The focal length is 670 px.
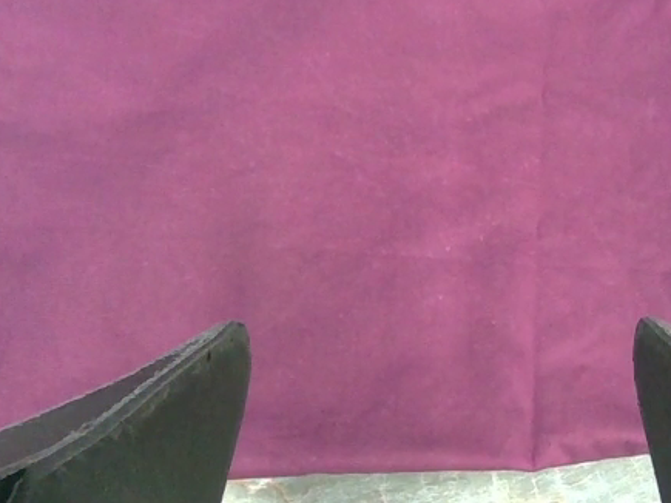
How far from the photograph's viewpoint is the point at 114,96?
1.172 feet

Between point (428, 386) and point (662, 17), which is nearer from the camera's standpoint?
point (428, 386)

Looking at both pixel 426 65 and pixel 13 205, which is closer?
pixel 13 205

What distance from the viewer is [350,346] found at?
1.112ft

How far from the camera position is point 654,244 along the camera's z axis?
352 mm

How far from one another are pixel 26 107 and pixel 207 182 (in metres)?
0.092

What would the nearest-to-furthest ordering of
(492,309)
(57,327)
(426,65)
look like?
(57,327) < (492,309) < (426,65)

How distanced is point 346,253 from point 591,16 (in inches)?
8.21

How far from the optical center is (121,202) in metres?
0.344

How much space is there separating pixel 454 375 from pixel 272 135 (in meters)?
0.157

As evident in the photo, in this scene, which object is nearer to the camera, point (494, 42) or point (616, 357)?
point (616, 357)

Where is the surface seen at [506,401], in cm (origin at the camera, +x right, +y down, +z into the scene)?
(9.0, 7.9, 34.1)

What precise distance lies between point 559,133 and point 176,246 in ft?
0.716

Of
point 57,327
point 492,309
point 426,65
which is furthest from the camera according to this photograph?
point 426,65

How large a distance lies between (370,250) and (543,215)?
10.1 cm

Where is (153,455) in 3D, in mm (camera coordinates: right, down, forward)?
(-27, 31, 105)

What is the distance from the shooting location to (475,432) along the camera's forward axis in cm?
33.4

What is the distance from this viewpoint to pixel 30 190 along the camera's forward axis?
1.121 ft

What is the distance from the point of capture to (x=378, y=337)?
1.122 feet

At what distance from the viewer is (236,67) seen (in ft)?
1.204

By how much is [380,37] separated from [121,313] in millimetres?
200

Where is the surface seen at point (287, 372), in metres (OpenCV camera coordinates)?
(-0.022, 0.059, 0.332)

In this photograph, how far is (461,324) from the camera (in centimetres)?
34.9
